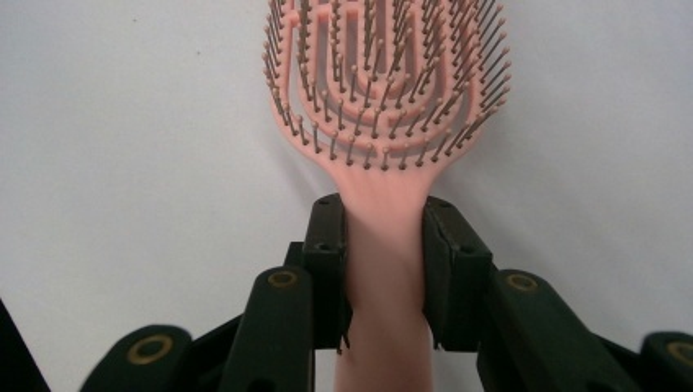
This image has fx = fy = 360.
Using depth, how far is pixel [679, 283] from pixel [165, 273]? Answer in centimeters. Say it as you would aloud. Nineteen centimetres
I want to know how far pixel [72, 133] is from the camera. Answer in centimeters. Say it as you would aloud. Fifteen centimetres
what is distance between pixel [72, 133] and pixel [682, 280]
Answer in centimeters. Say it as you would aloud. Twenty-four centimetres
